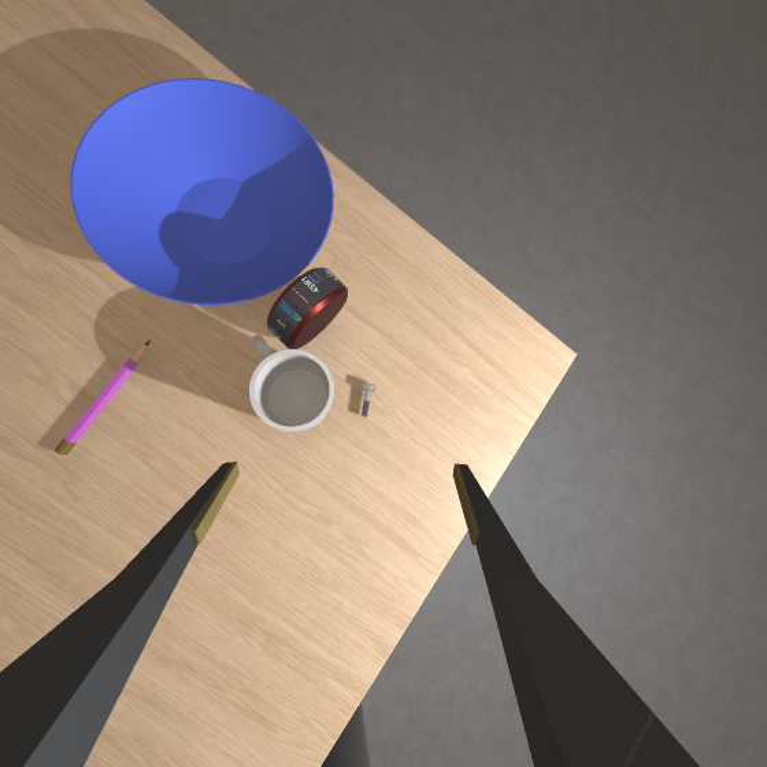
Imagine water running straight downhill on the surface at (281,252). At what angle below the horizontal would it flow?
35°
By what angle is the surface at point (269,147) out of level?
38°
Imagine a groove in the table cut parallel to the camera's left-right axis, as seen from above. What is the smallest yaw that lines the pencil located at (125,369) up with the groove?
59°
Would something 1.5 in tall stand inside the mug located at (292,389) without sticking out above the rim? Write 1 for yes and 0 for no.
1
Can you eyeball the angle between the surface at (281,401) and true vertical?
90°
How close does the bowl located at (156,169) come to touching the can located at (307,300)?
0.4 in
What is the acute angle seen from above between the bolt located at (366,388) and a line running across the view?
82°
